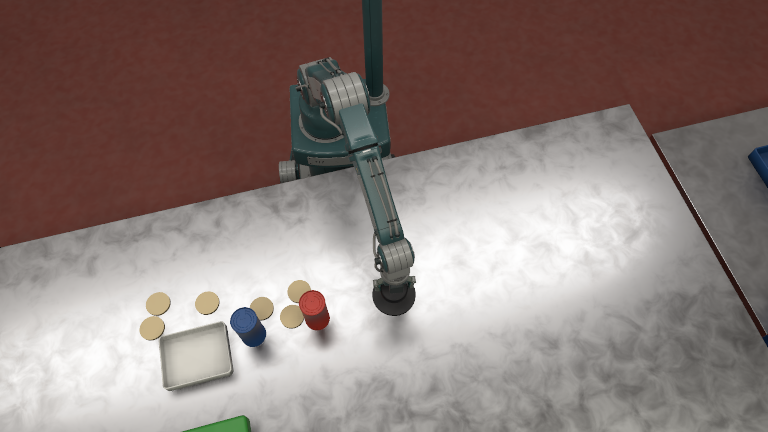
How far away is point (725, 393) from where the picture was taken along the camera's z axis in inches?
55.07

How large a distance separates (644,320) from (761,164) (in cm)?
92.0

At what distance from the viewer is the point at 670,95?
2.878 meters

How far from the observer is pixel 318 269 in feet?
5.086

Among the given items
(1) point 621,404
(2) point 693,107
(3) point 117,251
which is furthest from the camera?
(2) point 693,107

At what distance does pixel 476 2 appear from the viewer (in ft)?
10.407

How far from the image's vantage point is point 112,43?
120.40 inches

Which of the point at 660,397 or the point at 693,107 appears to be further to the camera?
the point at 693,107

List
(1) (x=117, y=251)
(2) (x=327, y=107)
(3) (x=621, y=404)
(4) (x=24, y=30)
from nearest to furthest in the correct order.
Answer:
(2) (x=327, y=107), (3) (x=621, y=404), (1) (x=117, y=251), (4) (x=24, y=30)

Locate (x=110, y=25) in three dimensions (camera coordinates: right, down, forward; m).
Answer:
(-1.425, -0.993, 3.116)

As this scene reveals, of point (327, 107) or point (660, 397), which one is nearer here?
point (327, 107)

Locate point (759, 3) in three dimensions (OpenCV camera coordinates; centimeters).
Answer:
(198.0, -112.1, 315.3)

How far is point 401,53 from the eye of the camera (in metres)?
3.013

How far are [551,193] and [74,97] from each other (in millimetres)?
2383

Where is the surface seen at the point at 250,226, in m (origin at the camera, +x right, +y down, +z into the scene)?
(-0.359, 0.028, 1.609)

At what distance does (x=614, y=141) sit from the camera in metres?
1.727

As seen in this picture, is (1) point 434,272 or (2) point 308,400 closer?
(2) point 308,400

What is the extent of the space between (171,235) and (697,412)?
137.0 centimetres

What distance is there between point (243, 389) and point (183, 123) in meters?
1.758

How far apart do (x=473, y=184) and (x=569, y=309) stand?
422 mm

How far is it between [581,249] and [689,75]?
72.84 inches

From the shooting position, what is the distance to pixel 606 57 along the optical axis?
299.1 centimetres

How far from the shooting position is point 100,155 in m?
2.744
